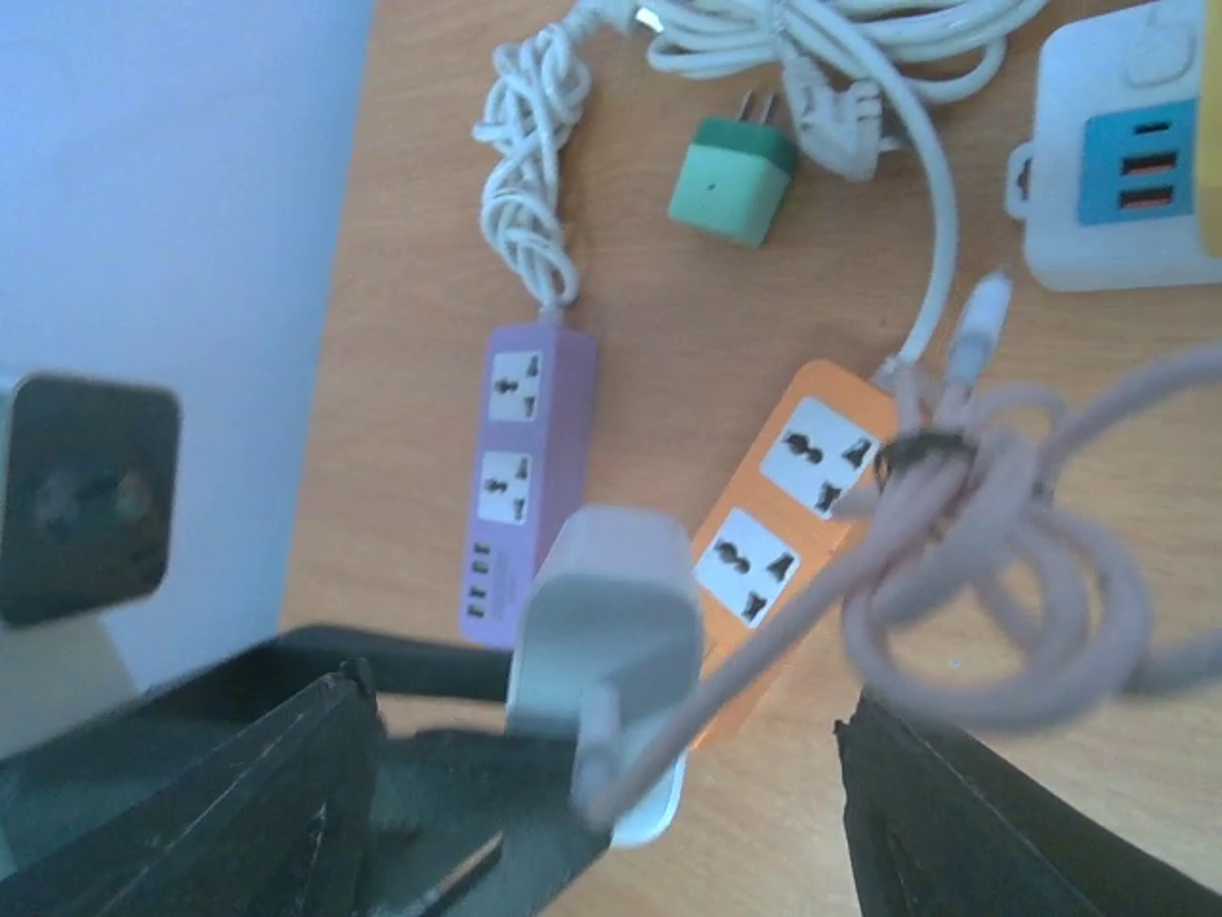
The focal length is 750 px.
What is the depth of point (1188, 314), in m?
0.23
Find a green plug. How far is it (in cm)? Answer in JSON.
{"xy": [739, 161], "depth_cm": 30.4}
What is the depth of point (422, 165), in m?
0.49
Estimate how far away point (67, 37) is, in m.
0.45
